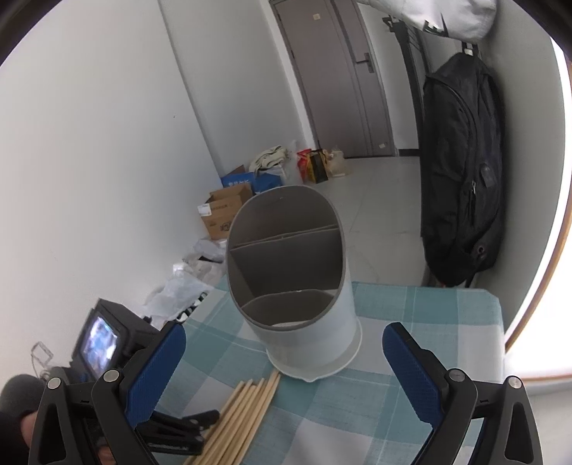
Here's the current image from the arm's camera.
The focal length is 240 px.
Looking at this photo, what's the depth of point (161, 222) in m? about 1.07 m
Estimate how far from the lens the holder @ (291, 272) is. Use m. about 0.23 m
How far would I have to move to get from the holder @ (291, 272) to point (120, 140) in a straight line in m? about 1.08 m
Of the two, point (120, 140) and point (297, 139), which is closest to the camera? point (120, 140)
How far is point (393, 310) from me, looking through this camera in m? about 0.27 m
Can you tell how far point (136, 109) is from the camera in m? about 0.89 m
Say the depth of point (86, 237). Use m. about 0.73 m
